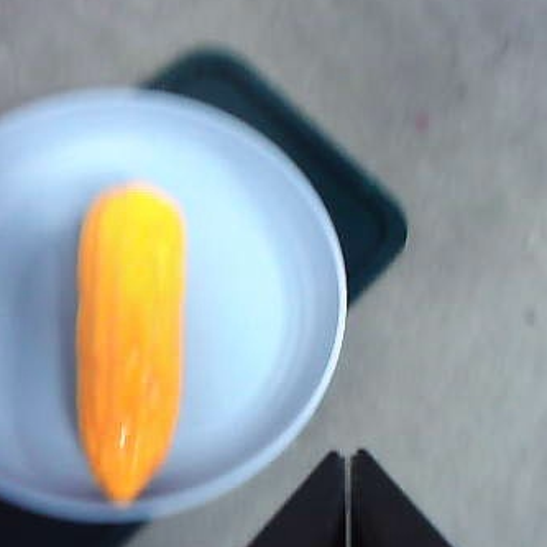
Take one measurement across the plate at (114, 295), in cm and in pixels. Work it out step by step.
Physical size ≈ 20.2 cm
Opposite edges: (114, 91), (114, 521)
Apparent size = 521 - 91 = 430 px
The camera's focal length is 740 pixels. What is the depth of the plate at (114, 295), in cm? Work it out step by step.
Depth = focal length × physical size / apparent size = 740 × 20.2 / 430 = 34.8 cm
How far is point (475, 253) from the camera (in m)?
0.432
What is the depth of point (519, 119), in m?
0.478
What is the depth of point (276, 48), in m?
0.454
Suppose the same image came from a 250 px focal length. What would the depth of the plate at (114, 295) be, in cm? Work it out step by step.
Depth = focal length × physical size / apparent size = 250 × 20.2 / 430 = 11.7 cm
